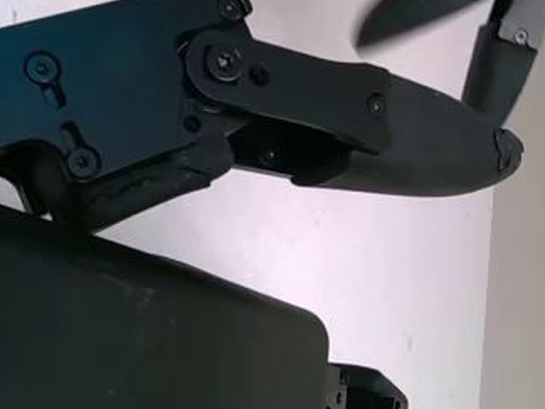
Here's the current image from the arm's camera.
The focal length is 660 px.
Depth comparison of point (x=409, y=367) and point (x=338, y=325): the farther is point (x=409, y=367).
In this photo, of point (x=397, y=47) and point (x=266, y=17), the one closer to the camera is point (x=266, y=17).
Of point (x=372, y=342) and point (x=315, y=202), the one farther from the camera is point (x=372, y=342).
